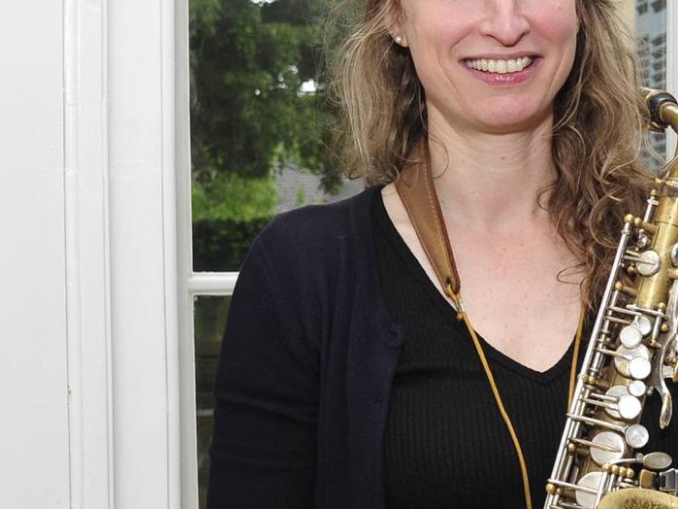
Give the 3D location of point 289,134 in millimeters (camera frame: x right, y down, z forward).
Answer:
(-70, -172, 1659)

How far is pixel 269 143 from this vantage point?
5.41ft

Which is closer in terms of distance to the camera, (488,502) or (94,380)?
(488,502)

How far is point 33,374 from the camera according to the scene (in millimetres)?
1358

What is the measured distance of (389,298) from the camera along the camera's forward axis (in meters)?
1.20

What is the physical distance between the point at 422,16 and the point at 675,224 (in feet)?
1.17

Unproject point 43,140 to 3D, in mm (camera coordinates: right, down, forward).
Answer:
(-347, -133, 1363)

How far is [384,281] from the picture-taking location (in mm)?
1204

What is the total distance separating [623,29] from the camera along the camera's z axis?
1.38 m

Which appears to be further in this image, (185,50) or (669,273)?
(185,50)

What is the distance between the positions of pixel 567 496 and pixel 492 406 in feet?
0.39

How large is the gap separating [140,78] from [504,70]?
47 centimetres

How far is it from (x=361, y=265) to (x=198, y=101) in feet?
1.73

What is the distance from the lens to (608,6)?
4.40 feet

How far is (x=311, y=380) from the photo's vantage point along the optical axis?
1163 mm

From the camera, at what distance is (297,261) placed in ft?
3.91

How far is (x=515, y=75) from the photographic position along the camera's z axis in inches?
47.0

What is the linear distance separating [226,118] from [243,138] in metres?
0.04

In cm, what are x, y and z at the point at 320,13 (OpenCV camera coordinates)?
(-2, -35, 166)

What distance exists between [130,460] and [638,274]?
0.65 metres

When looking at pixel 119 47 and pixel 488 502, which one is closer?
pixel 488 502
